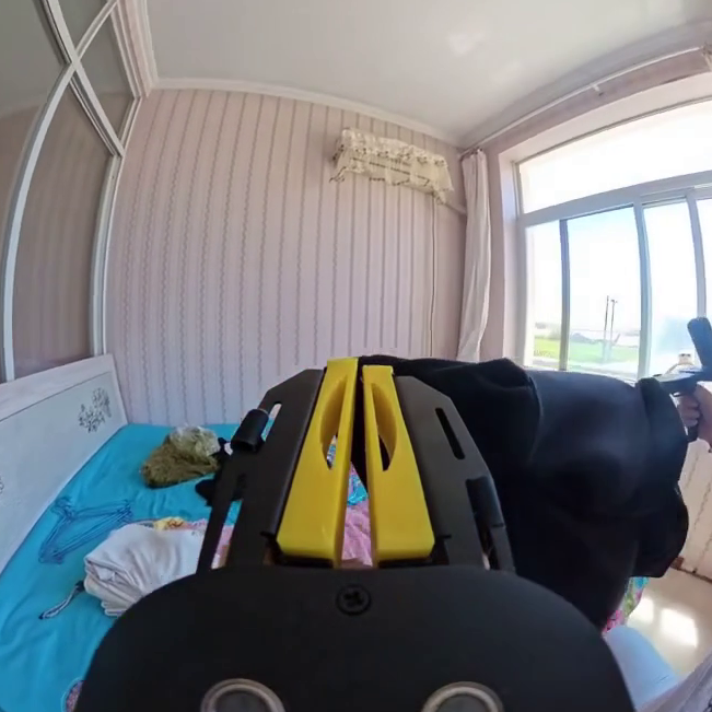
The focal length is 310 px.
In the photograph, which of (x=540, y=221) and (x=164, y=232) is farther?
(x=540, y=221)

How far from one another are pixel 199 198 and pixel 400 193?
1.356 metres

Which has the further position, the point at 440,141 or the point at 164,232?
the point at 440,141

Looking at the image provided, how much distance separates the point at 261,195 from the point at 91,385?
1.420 meters

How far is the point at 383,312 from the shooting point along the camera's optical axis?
2.098 metres

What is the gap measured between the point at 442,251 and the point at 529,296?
2.487 feet

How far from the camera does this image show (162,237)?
59.36 inches

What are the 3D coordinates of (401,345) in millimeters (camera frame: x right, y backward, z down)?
(327, -2191, -79)

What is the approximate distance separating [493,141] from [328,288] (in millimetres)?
1783

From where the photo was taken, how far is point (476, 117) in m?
1.818

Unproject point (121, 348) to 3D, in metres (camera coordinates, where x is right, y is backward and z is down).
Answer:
(-1.351, -1.492, -0.048)

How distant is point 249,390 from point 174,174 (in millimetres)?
1401

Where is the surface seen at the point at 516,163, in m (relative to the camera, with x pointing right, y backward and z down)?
(1.285, -2.009, -1.567)

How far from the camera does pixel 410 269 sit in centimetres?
213.8

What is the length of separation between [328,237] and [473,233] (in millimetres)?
1147

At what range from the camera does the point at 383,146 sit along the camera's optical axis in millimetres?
1809

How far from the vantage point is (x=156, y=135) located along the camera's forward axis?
138.2cm

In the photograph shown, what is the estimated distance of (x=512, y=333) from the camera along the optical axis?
2.167m

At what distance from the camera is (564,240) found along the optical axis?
1792 millimetres

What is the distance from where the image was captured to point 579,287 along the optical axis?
175.2 centimetres
